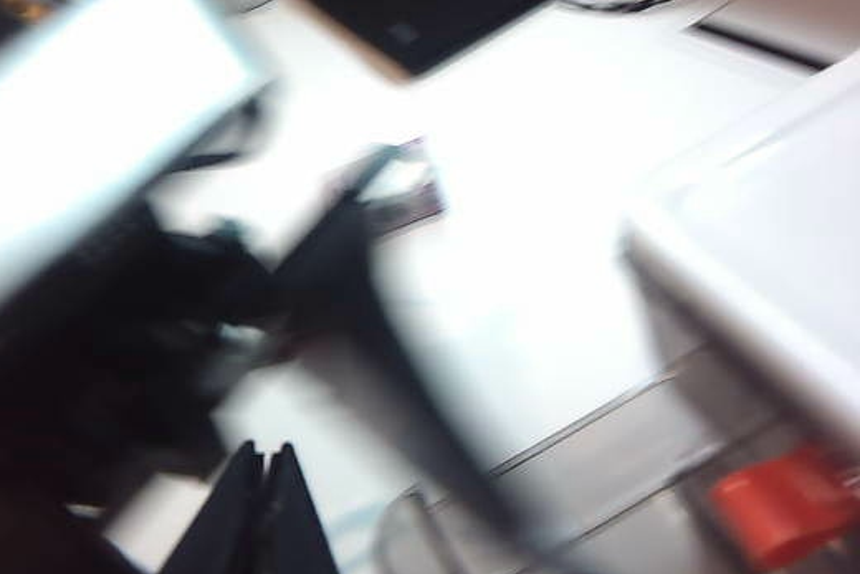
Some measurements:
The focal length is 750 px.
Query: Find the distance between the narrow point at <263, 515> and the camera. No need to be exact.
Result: 9cm
